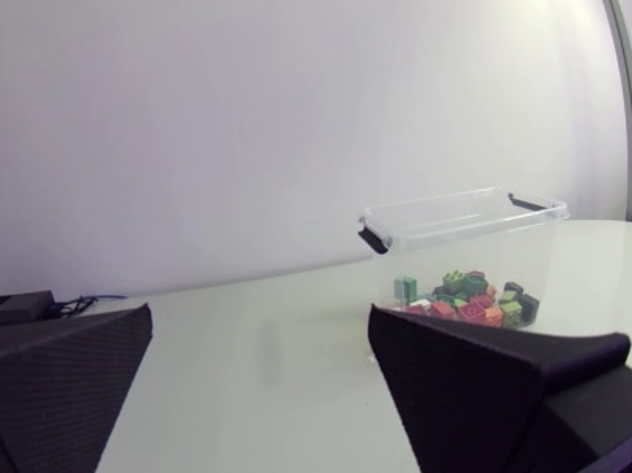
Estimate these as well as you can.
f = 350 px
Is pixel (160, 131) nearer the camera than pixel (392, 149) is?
yes
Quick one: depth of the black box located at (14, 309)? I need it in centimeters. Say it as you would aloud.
fifty-six centimetres
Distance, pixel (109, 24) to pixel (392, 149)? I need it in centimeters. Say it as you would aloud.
seventy-two centimetres
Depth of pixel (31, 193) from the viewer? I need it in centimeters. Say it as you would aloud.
sixty-five centimetres
